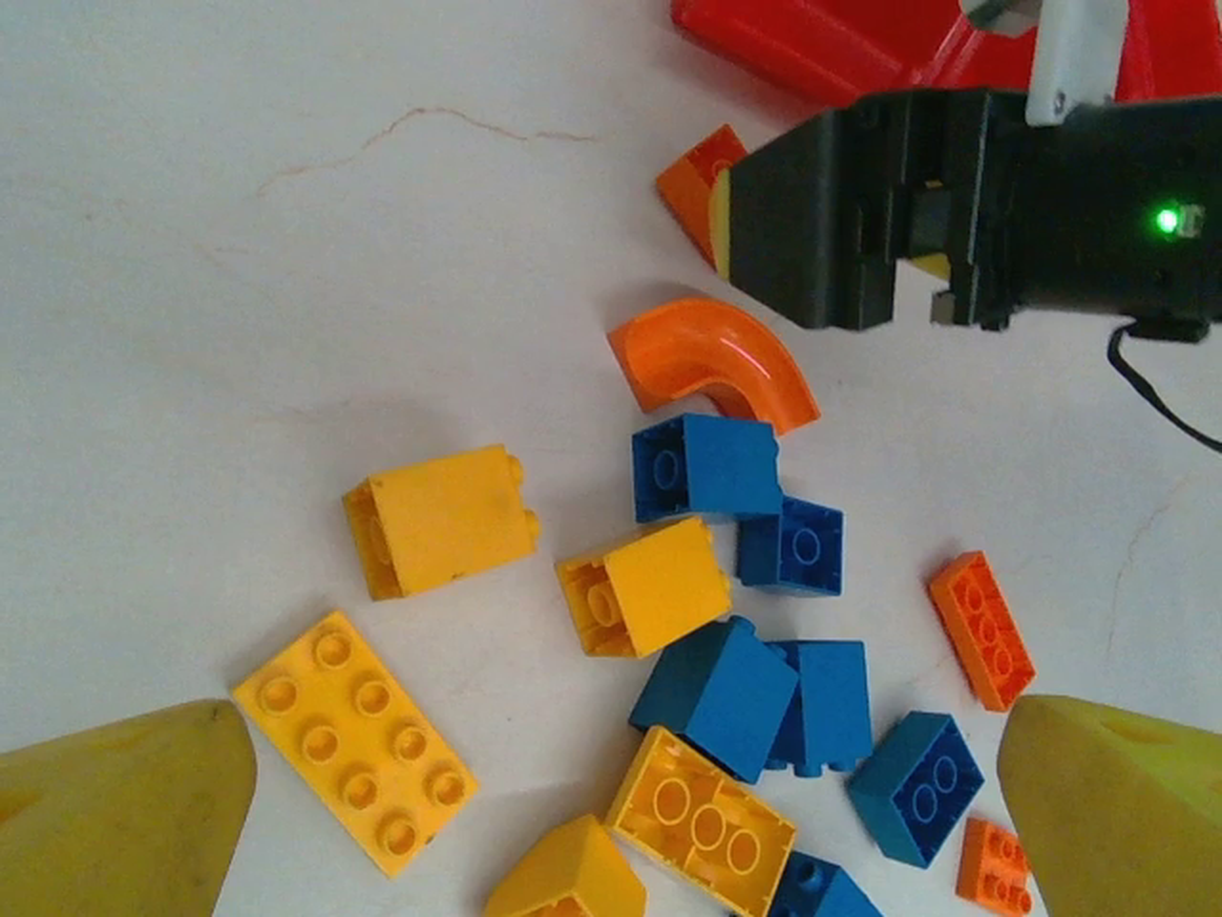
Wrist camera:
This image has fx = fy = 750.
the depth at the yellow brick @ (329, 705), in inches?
It's 7.5 inches away.

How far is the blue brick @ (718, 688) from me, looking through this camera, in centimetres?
It's about 22.7 centimetres away.

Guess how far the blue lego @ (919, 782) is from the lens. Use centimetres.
I'd estimate 28.0 centimetres.

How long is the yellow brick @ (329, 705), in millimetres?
I make the yellow brick @ (329, 705) about 62 millimetres.

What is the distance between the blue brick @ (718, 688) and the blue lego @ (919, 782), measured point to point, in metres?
It comes to 0.112 metres.

